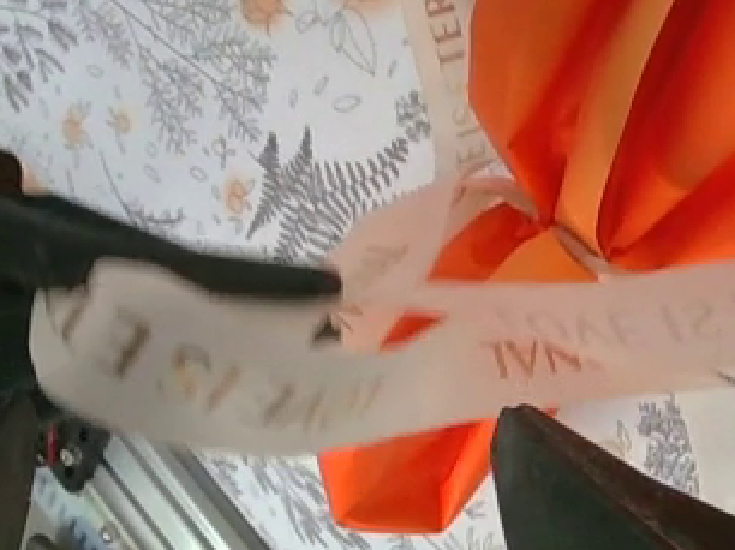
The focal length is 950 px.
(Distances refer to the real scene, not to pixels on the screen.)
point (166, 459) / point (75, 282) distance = 14 in.
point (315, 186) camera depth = 15 in.
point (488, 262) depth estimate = 10 in.
